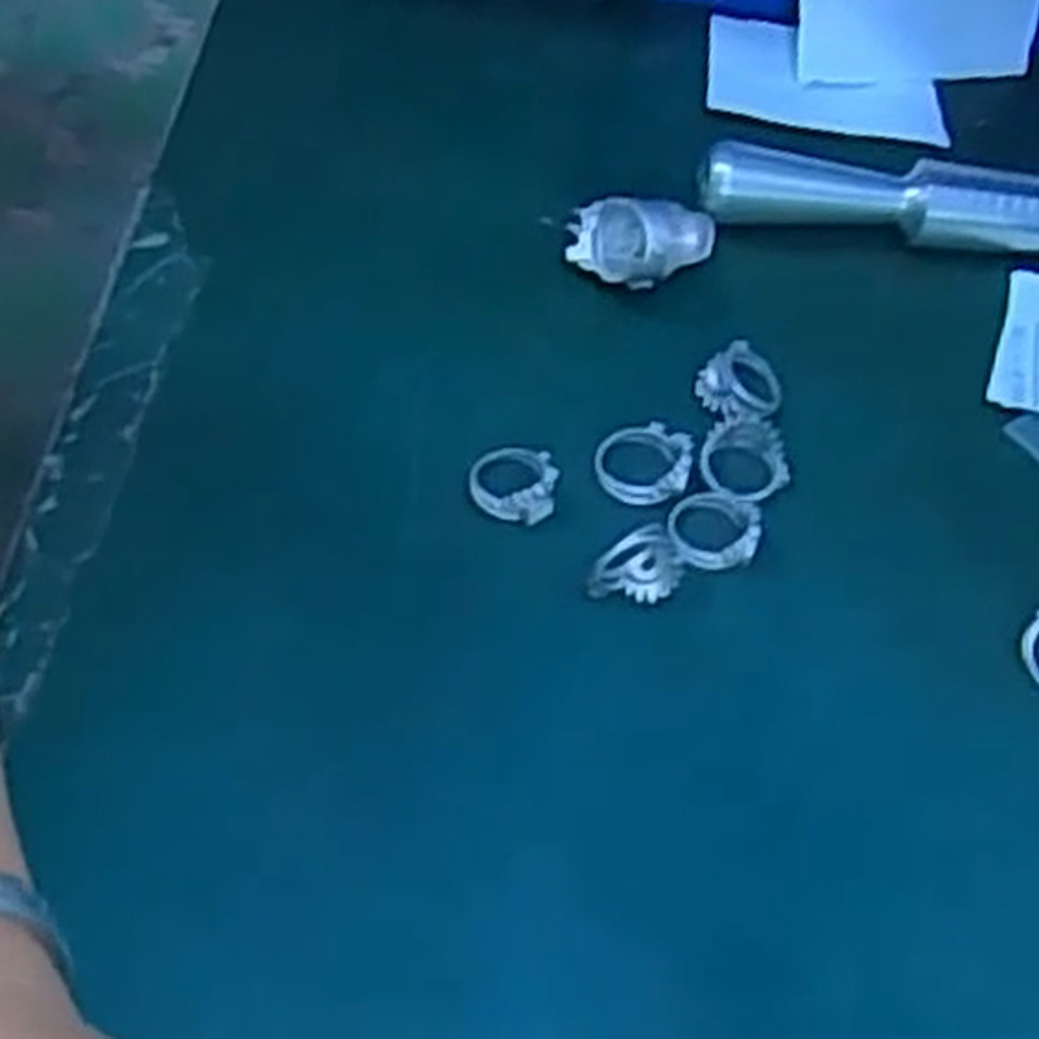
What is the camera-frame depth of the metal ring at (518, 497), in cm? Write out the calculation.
Edge pixels: (466, 485), (557, 485)
Actual span across the line of sight ~ 2.2 cm
Apparent span = 557 - 466 = 91 px
Focal length ~ 1420 px
Distance from the camera = focal length * actual span / apparent span = 1420 * 2.2 / 91 = 34.3 cm
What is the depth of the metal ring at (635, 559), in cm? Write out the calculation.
Edge pixels: (591, 570), (683, 570)
Actual span across the line of sight ~ 2.2 cm
Apparent span = 683 - 591 = 92 px
Distance from the camera = focal length * actual span / apparent span = 1420 * 2.2 / 92 = 34.0 cm
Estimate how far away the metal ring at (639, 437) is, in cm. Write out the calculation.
Edge pixels: (593, 460), (693, 460)
Actual span across the line of sight ~ 2.5 cm
Apparent span = 693 - 593 = 100 px
Distance from the camera = focal length * actual span / apparent span = 1420 * 2.5 / 100 = 35.5 cm
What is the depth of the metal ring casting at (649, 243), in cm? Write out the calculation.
Edge pixels: (564, 228), (715, 243)
Actual span across the line of sight ~ 4.1 cm
Apparent span = sqrt((715 - 564)**2 + (243 - 228)**2) = 152 px
Distance from the camera = focal length * actual span / apparent span = 1420 * 4.1 / 152 = 38.3 cm
